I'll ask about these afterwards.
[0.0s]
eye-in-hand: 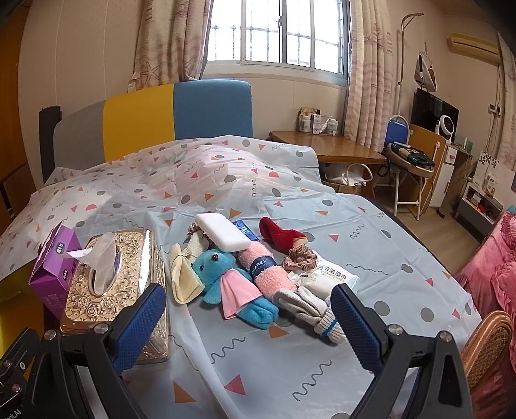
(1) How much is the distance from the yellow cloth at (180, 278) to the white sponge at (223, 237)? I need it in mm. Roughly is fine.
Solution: 92 mm.
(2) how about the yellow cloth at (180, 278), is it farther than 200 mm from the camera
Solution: Yes.
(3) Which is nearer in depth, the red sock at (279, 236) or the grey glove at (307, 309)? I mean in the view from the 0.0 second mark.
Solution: The grey glove.
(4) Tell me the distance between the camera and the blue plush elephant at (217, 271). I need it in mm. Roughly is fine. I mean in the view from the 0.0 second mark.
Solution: 284 mm.
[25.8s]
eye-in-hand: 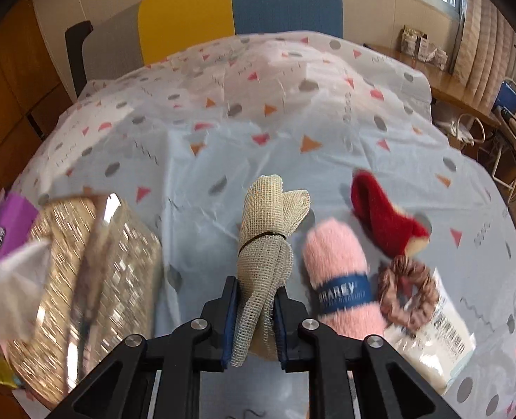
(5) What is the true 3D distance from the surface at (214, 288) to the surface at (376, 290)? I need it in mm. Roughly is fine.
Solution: 152 mm.
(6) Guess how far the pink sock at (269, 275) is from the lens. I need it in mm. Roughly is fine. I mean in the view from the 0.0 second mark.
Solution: 300 mm.
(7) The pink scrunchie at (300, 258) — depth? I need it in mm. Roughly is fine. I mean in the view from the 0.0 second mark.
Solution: 343 mm.
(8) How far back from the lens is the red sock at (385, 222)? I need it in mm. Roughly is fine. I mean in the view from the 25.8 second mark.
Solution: 177 mm.
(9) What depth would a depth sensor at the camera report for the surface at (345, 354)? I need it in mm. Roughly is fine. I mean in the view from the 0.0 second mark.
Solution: 216 mm.
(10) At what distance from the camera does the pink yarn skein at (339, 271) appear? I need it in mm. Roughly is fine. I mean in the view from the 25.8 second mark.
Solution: 150 mm.
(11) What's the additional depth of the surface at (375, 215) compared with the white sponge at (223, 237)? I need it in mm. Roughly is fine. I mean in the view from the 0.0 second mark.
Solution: 196 mm.
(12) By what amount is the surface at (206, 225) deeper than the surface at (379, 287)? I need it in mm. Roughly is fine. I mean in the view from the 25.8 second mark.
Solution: 64 mm.
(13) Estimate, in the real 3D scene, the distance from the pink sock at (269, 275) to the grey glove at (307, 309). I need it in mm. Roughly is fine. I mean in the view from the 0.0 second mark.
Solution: 78 mm.
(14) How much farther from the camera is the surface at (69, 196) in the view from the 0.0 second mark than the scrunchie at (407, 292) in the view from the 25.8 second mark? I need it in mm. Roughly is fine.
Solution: 349 mm.
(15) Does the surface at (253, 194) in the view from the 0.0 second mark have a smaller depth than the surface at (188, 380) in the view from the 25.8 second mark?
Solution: No.
